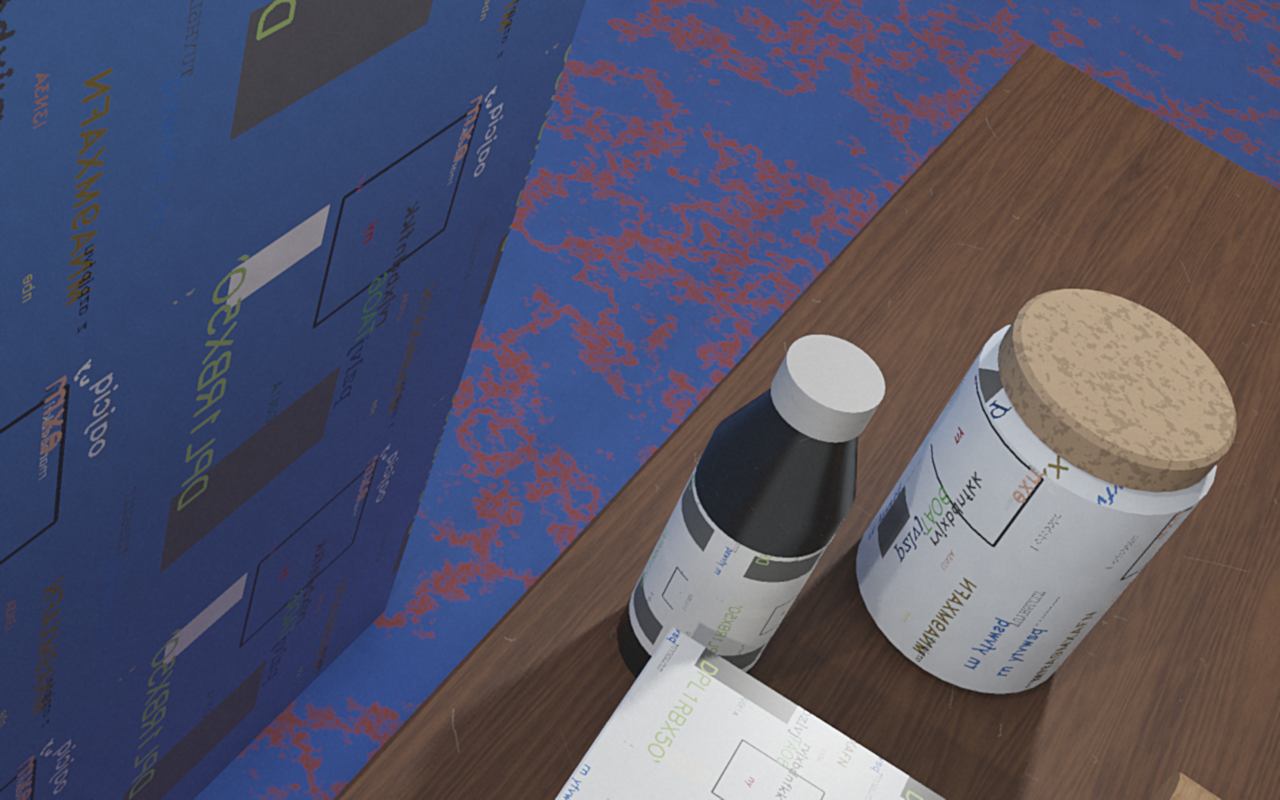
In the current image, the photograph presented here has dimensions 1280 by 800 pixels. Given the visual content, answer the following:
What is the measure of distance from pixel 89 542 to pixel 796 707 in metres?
0.55

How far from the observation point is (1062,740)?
23.36 inches

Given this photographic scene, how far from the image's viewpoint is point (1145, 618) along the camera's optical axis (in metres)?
0.65

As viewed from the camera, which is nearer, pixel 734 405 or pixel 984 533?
pixel 984 533

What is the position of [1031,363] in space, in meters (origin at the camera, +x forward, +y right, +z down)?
(0.521, 0.123, -0.011)

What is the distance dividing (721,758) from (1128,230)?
463 mm

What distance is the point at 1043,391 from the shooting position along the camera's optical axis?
1.687ft

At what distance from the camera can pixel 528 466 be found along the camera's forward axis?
174.2 centimetres

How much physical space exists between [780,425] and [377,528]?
0.95 metres

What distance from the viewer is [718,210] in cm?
213.6

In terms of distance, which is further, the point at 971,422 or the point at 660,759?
the point at 971,422

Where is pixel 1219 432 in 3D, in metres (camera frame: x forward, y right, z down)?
(0.526, 0.183, 0.010)

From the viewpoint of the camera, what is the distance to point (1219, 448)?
521 millimetres

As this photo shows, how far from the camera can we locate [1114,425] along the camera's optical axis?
0.51 meters

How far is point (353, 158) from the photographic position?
919mm

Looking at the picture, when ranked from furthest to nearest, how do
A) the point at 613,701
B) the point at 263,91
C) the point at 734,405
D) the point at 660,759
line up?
the point at 263,91, the point at 734,405, the point at 613,701, the point at 660,759

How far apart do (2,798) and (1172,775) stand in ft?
2.42

